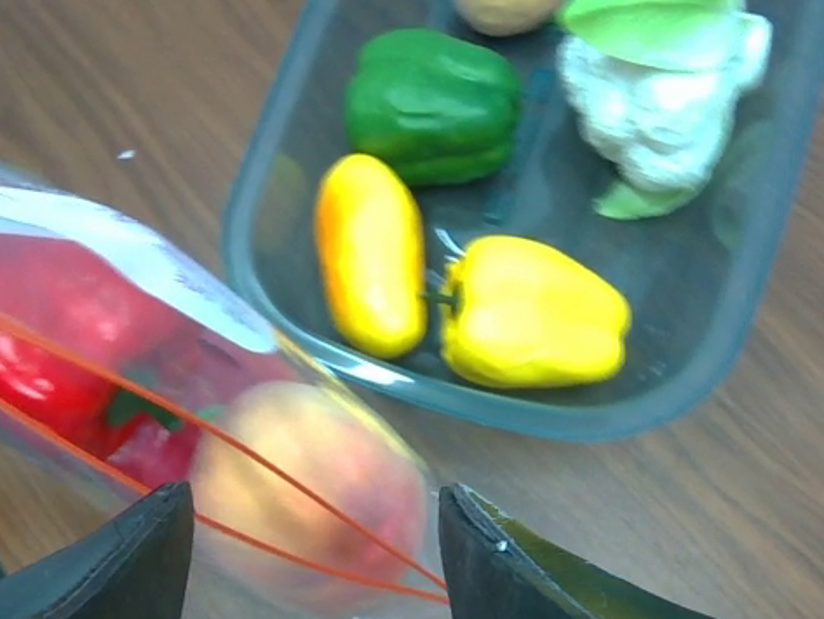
- Would the yellow pepper at (532, 321) turn out narrow enough for fingers spreading to 200 mm?
- yes
- For reaching the green pepper at (434, 100), does the yellow pepper at (532, 321) go up or down in the picture?
- up
